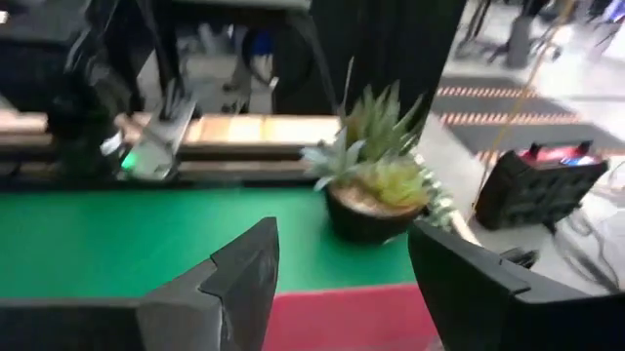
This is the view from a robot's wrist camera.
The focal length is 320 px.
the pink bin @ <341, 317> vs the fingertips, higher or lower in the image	lower
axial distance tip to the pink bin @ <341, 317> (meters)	0.06
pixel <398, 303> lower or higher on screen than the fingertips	lower
